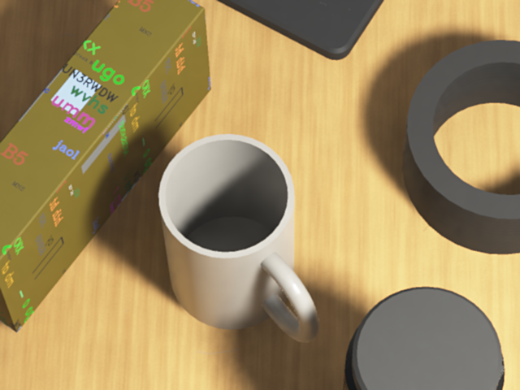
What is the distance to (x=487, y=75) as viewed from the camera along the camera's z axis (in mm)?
1050

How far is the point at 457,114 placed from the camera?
107.9 centimetres

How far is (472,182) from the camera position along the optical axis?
106.3 cm

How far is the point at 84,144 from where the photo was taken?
3.192 ft

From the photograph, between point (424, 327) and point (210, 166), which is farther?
point (210, 166)

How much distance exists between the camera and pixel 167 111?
104.3 cm

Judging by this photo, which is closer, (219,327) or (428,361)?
(428,361)

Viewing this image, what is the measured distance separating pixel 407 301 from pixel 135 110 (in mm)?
182

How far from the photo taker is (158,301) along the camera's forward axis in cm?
103.7

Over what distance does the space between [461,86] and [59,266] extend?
0.231 m

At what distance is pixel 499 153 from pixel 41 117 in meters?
0.254

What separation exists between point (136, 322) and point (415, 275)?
148mm

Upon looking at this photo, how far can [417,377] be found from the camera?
894 millimetres

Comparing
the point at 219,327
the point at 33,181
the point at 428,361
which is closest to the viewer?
the point at 428,361

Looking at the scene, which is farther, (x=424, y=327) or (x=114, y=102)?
(x=114, y=102)

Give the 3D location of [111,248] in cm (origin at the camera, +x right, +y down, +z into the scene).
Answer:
(-7.8, 2.8, 105.0)

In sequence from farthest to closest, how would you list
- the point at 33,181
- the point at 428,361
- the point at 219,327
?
the point at 219,327
the point at 33,181
the point at 428,361

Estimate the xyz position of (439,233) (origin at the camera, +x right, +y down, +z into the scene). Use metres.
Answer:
(0.095, 0.020, 1.050)

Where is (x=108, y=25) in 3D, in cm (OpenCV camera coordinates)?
(-7.6, -8.5, 99.9)

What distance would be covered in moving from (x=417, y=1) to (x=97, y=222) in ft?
0.726

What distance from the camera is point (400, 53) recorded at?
3.591 ft

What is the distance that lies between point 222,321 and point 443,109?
165 mm

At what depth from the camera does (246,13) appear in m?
1.100
